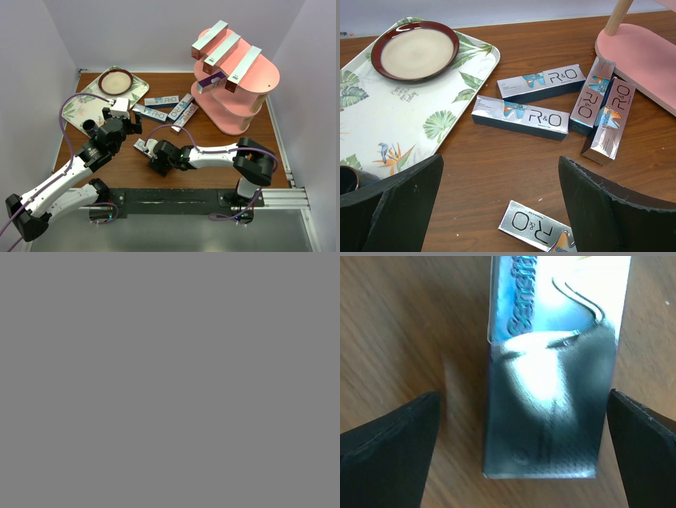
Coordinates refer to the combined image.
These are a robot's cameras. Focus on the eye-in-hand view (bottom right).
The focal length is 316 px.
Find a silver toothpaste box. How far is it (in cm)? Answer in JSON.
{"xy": [551, 323], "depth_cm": 11.4}
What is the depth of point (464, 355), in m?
0.153
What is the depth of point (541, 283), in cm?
11.1
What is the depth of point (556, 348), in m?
0.116
